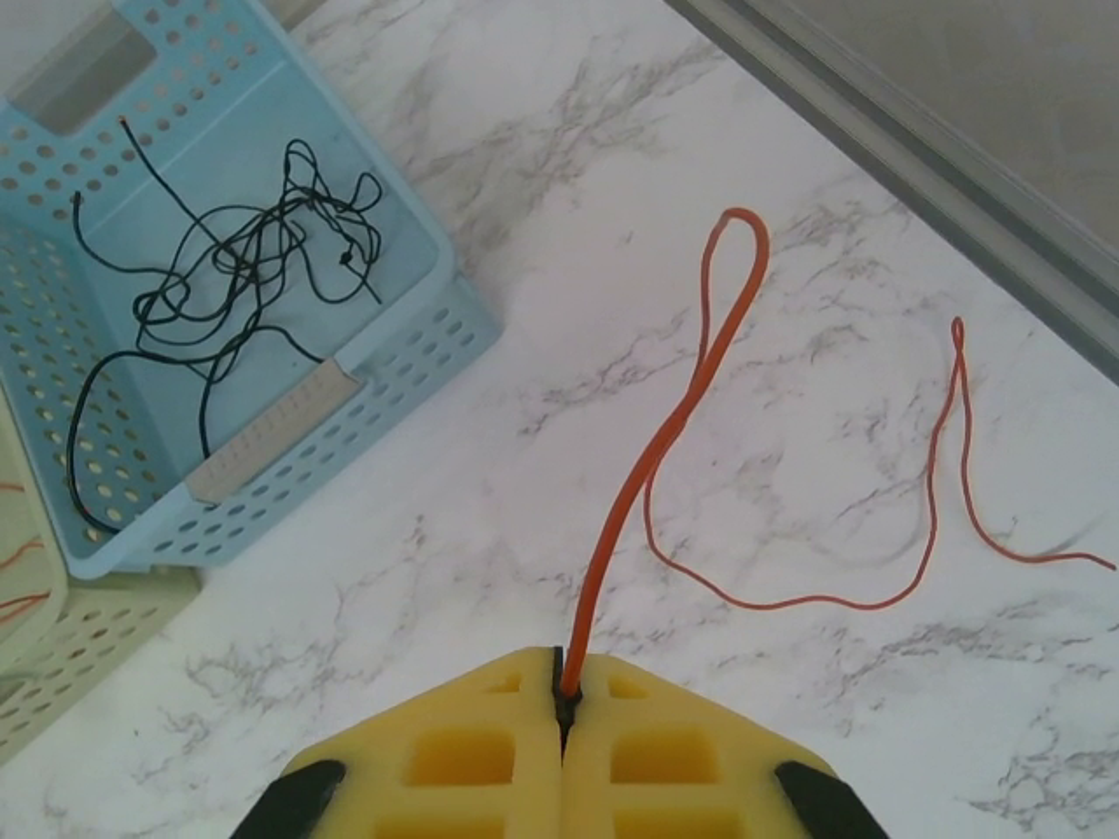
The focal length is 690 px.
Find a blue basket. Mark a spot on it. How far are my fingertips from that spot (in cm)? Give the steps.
Where the fingertips would meet: pixel (562, 687), depth ≈ 9.3 cm
Blue basket: pixel (228, 91), depth ≈ 43.4 cm
Forward = object depth − fingertip depth = 43.4 − 9.3 = 34.1 cm
Right of the fingertips ≈ -21.1 cm
Down from the fingertips ≈ -24.7 cm
Total distance = √(forward² + right² + down²) = √(34.1² + (-21.1)² + (-24.7)²) = 47.1 cm
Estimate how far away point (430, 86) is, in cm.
40.9
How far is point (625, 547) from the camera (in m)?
0.302
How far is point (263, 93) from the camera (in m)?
0.438
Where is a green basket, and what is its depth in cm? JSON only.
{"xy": [72, 637], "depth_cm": 30.6}
